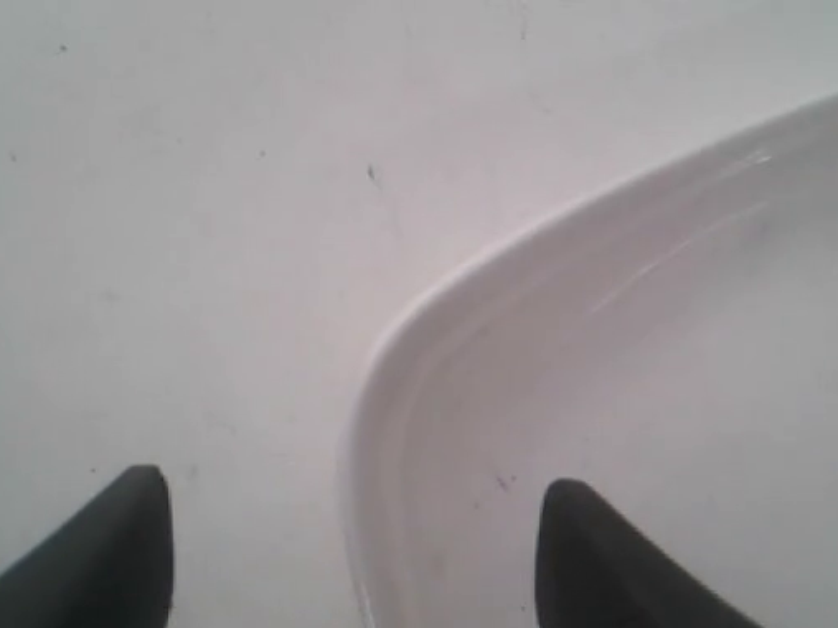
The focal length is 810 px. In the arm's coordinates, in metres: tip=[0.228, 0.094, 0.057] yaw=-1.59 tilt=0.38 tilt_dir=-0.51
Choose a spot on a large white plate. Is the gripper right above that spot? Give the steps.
Large white plate: pixel (683, 345)
Going straight down, the gripper lands at: (314, 499)
Offset right in the picture ~ 0.089 m
Offset up in the picture ~ 0.036 m
Picture right, in the arm's axes = (cos(yaw), sin(yaw)) = (cos(-1.59), sin(-1.59)) = (-0.019, -1.000)
Picture up, in the arm's axes = (-sin(yaw), cos(yaw)) = (1.000, -0.019)
Move = offset right * picture right + offset up * picture up = 0.089 * (-0.019, -1.000) + 0.036 * (1.000, -0.019) = (0.034, -0.090) m
Target = tip + move = (0.228, 0.094) + (0.034, -0.090) = (0.262, 0.004) m
Distance to move = sqrt(0.034**2 + (-0.090)**2) = 0.096 m
Lined up (within 0.02 m)? 0.096 >= 0.02, so no
